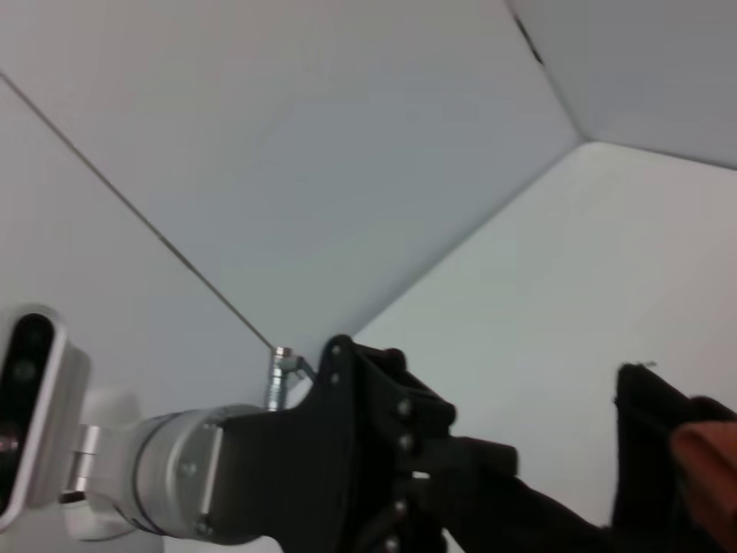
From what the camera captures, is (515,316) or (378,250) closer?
(515,316)

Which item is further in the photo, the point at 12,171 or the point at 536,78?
the point at 536,78

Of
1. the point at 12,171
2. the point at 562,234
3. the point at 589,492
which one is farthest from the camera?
the point at 562,234

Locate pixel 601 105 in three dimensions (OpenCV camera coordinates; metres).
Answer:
(0.220, -0.169, 0.686)

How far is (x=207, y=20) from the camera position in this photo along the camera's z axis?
1.937 ft

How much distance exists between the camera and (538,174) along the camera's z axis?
76.2 centimetres

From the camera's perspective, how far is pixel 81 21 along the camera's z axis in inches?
21.95

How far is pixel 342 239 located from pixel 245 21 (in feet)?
0.72

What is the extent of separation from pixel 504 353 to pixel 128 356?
349 millimetres

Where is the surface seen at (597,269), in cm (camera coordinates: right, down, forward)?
(18.7, -0.8, 59.3)

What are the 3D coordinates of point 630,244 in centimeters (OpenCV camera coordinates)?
(21.4, -2.8, 59.1)

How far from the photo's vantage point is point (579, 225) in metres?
0.66

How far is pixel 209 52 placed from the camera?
599mm

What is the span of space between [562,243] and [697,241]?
129mm

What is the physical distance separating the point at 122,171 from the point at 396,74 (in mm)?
266

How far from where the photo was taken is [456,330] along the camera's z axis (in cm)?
64.8

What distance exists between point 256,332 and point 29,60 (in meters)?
0.31

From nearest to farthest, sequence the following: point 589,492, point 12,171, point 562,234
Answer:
point 589,492
point 12,171
point 562,234

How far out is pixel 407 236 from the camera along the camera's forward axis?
730 millimetres

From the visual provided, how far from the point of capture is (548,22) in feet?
2.17

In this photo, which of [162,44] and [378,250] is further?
[378,250]

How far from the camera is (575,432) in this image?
0.48 metres

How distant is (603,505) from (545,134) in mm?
438
